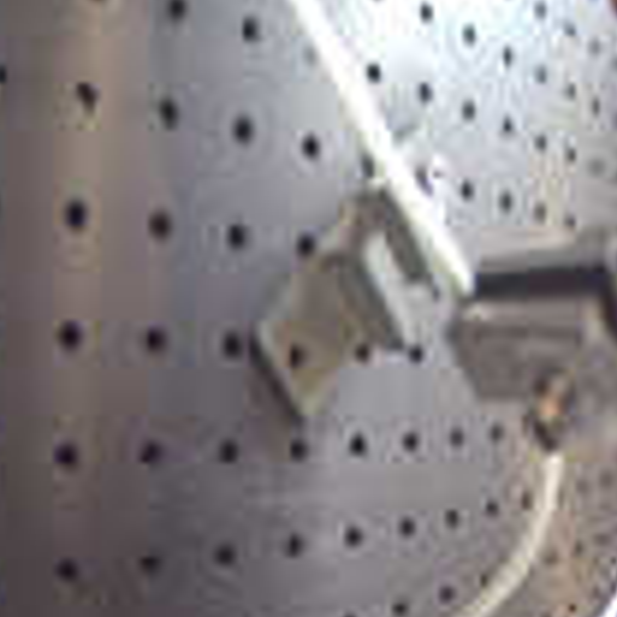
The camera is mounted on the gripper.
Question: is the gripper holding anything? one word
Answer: Nothing

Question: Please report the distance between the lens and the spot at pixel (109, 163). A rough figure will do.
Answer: 164 millimetres.

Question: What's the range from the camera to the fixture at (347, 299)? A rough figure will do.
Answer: 195 millimetres.

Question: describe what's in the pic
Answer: A bent grey metal piece sits on a metal surface with a grid of holes, next to a grey block-like part with a metal connector and white cables.

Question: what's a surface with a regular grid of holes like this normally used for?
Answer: bolting down parts and equipment

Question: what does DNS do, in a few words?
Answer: turns domain names into IP addresses

